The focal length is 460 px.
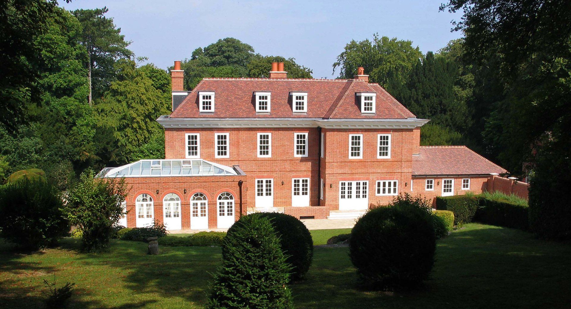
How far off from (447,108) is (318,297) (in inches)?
1564

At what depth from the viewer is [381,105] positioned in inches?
1284

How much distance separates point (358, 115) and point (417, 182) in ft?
21.5

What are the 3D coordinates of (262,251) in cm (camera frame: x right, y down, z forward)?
(-39, 169, 800)

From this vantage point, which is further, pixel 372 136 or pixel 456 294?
pixel 372 136

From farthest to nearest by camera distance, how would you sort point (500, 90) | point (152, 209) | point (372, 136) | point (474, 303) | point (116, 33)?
1. point (116, 33)
2. point (372, 136)
3. point (152, 209)
4. point (500, 90)
5. point (474, 303)

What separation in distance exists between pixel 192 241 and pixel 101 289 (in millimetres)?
9384

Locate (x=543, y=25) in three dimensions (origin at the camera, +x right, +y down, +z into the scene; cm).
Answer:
(701, -351, 1255)

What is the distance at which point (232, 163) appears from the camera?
3206cm

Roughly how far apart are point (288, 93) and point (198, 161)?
8.83 m

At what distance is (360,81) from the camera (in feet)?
112

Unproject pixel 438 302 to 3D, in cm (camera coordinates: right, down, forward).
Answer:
(346, 334, 1041)

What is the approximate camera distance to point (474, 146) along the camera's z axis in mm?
43906

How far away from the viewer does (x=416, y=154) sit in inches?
1339

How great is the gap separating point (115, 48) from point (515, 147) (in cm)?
4826

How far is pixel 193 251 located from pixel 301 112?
55.9ft

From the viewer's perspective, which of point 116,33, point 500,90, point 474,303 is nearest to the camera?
point 474,303

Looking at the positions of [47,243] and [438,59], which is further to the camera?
[438,59]

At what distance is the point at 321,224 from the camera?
2895 centimetres

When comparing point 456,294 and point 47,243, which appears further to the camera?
point 47,243

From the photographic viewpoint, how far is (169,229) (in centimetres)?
2694

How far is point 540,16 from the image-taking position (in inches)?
485

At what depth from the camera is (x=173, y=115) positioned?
3122 cm
